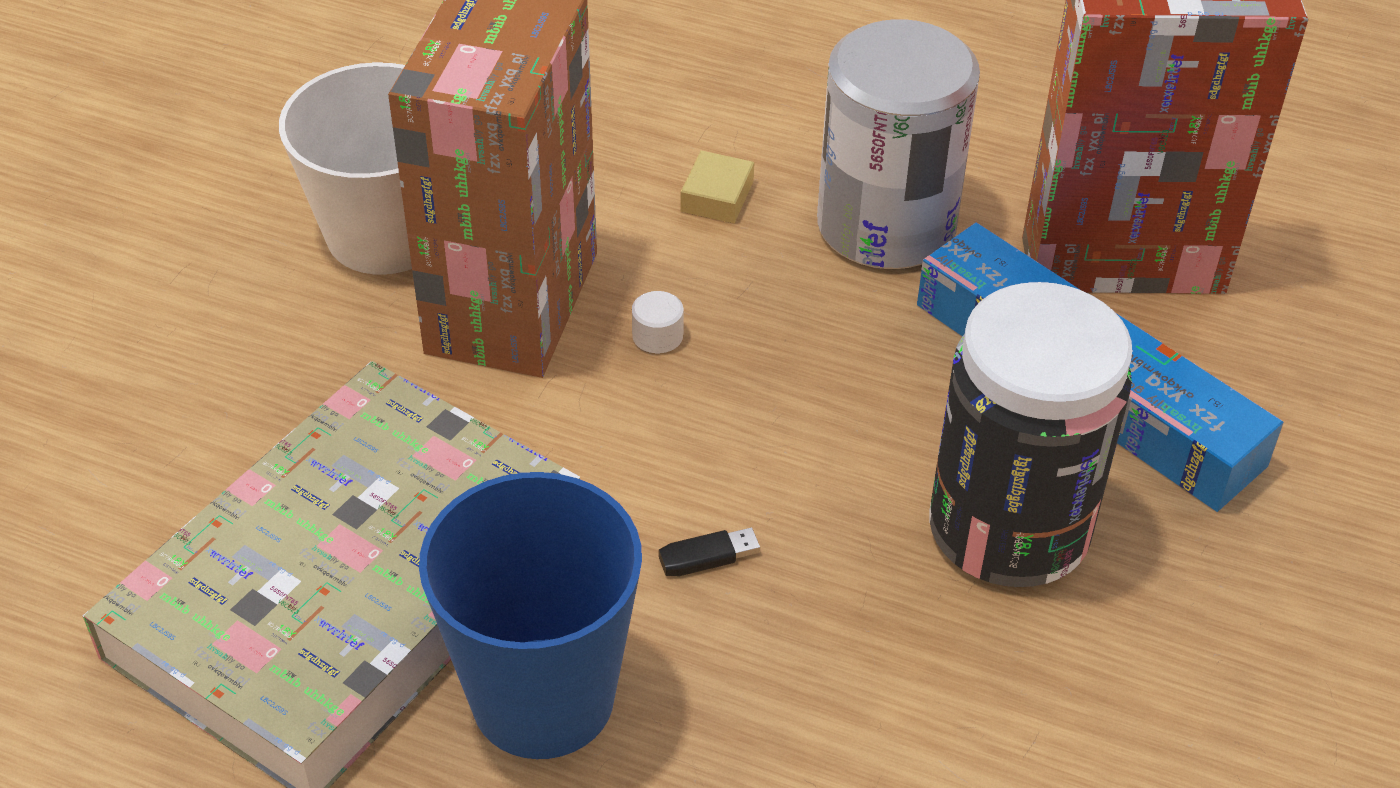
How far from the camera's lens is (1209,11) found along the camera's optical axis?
2.829 ft

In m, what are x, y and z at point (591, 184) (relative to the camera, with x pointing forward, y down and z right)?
(0.961, -0.105, -0.054)

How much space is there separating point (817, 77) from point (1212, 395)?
32.7 centimetres

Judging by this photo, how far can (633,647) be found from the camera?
0.83 metres

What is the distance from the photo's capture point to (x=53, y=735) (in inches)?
31.55

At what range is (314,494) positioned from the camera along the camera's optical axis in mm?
849

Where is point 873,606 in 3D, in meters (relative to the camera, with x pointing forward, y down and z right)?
(0.851, 0.094, 0.077)

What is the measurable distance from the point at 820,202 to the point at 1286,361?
0.25 metres

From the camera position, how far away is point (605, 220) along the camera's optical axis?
1020mm

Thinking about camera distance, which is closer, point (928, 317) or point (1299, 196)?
point (928, 317)

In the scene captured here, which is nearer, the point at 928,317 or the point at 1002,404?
the point at 1002,404

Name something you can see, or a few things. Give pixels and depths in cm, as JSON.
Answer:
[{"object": "cylinder", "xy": [657, 322], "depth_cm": 94.0}, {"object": "book", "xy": [308, 582], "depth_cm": 81.6}]

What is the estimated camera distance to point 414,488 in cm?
85.2

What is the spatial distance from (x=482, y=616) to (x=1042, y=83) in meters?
0.50

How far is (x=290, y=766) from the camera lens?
773 millimetres

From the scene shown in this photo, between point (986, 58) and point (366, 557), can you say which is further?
point (986, 58)

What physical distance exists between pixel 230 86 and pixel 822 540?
1.505 feet

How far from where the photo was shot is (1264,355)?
3.145 ft
